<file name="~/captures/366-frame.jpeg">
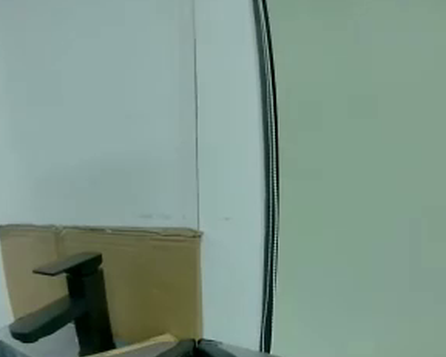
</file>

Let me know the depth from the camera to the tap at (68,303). Approximately 0.248 m
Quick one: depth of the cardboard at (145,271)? Approximately 0.348 m
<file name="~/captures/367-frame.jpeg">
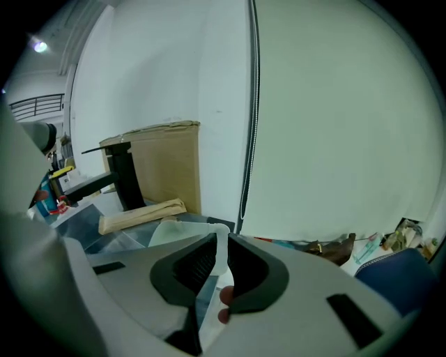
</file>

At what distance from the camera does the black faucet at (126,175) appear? Approximately 0.191 m
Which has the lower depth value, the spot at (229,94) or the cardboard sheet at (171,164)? The spot at (229,94)
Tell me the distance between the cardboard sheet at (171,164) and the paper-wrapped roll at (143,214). Approximately 0.131 m
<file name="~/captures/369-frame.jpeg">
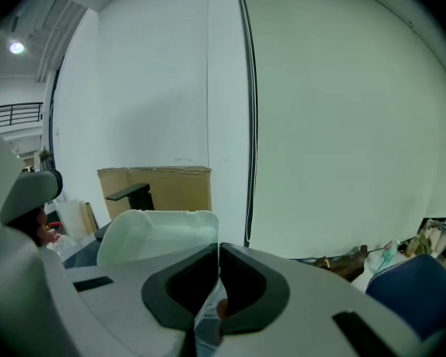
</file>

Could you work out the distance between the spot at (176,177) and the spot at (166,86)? Approximately 0.281 m
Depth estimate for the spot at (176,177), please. Approximately 0.305 m
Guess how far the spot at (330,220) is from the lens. Approximately 0.439 m
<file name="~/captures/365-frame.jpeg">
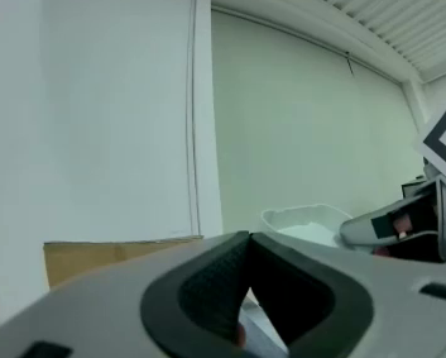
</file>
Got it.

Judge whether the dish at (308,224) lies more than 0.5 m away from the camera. Nope
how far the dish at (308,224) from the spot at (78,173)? Approximately 0.811 m
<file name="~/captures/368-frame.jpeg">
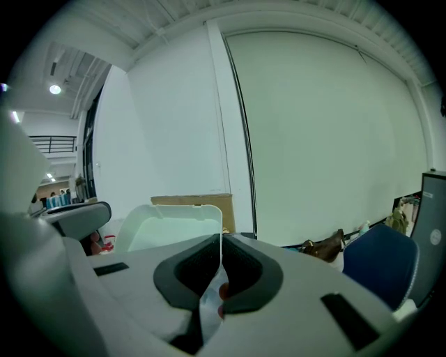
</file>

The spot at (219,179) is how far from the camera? Approximately 0.557 m
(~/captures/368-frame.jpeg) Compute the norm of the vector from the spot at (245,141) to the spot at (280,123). Approximately 0.352 m
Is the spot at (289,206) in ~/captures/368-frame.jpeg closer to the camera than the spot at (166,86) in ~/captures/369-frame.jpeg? Nope
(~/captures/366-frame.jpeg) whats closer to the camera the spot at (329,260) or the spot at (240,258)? The spot at (240,258)
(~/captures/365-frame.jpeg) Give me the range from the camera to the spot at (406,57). Approximately 2.121 m
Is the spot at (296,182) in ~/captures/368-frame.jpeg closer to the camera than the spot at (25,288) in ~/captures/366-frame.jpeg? Nope
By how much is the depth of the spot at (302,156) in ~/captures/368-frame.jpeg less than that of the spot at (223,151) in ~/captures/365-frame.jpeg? 0.498 m
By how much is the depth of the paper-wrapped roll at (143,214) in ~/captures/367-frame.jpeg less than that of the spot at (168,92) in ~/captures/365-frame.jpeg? 0.640 m
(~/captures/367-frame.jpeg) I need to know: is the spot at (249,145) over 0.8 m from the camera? Nope
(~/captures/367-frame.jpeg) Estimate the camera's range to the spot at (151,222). Approximately 0.203 m
